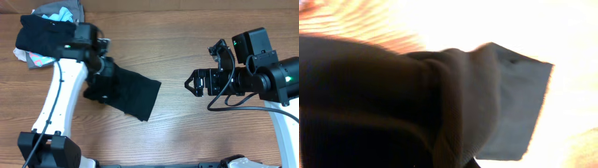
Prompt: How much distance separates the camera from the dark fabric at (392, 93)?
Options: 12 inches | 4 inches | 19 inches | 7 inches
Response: 7 inches

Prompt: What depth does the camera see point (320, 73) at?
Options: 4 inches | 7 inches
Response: 7 inches

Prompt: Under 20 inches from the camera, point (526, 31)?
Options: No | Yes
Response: Yes

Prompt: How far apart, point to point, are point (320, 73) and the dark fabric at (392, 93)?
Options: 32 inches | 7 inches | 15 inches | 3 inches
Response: 3 inches

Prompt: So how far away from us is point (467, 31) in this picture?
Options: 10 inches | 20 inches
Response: 10 inches

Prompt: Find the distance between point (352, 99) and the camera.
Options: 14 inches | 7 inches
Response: 7 inches

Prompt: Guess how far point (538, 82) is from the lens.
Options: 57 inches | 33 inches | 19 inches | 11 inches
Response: 11 inches

